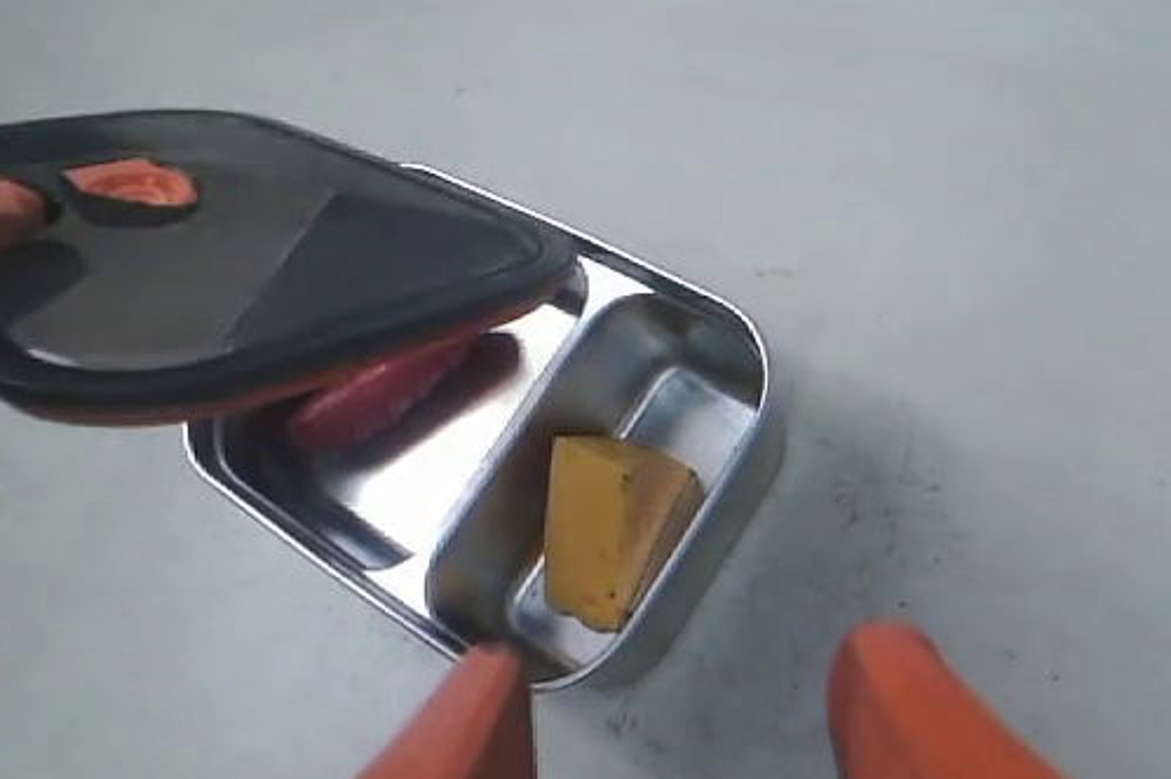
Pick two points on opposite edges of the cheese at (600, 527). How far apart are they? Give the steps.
Real size: about 7.0 cm
Edge pixels: (558, 611), (641, 446)
Apparent size = sqrt((641 - 558)^2 + (611 - 446)^2) = 185 px
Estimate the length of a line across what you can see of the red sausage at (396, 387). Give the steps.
Real size: about 8.1 cm
Edge pixels: (295, 438), (467, 352)
Apparent size = sqrt((467 - 295)^2 + (438 - 352)^2) = 192 px
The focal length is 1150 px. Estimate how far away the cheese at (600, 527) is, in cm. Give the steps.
Depth = focal length * real size / apparent size = 1150 * 7.0 / 185 = 43.5 cm
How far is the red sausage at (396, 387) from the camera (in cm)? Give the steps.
Depth = focal length * real size / apparent size = 1150 * 8.1 / 192 = 48.5 cm
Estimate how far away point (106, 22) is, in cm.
69.9
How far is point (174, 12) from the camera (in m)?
0.680
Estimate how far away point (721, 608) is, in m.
0.420
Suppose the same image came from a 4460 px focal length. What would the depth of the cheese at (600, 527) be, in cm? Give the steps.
Depth = focal length * real size / apparent size = 4460 * 7.0 / 185 = 168.8 cm
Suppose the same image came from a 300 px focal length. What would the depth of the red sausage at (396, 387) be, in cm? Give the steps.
Depth = focal length * real size / apparent size = 300 * 8.1 / 192 = 12.7 cm
